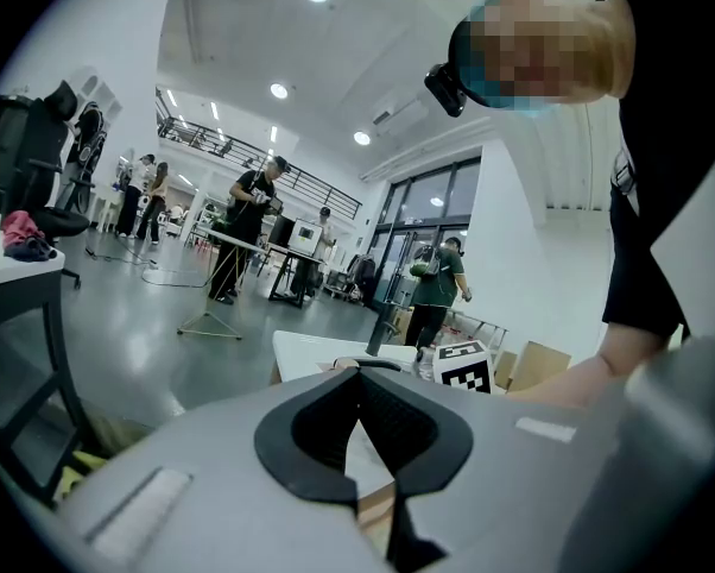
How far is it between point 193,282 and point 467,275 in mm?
3882

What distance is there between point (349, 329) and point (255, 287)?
165.6 centimetres

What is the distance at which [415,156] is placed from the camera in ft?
14.149

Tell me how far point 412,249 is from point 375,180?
132.77 inches

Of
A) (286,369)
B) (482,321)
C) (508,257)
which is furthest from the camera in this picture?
(508,257)

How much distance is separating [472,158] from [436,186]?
116.7cm

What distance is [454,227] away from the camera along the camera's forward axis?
357.0 cm

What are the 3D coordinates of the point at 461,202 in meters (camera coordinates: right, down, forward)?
(2.384, -1.910, 3.550)

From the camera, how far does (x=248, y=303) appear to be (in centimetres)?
186.4

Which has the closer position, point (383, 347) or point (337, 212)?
point (383, 347)

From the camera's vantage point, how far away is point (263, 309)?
1.881 m

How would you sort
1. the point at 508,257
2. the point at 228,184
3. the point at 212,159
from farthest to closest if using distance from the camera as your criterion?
the point at 228,184 > the point at 212,159 > the point at 508,257

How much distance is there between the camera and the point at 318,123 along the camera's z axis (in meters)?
4.455

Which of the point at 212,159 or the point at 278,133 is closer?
the point at 212,159

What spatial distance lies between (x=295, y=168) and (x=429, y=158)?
416.4 cm

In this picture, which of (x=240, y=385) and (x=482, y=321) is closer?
(x=240, y=385)

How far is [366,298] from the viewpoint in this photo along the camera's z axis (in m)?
5.139

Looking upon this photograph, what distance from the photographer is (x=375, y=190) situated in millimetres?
5859

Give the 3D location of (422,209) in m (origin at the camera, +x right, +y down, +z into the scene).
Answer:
(1.753, -2.068, 4.466)

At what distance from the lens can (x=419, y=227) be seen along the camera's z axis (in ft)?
14.228

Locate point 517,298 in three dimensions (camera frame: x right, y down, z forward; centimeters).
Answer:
(222.8, 18.3, 202.4)

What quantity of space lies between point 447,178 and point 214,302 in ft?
17.755

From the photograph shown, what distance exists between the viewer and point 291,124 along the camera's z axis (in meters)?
4.488
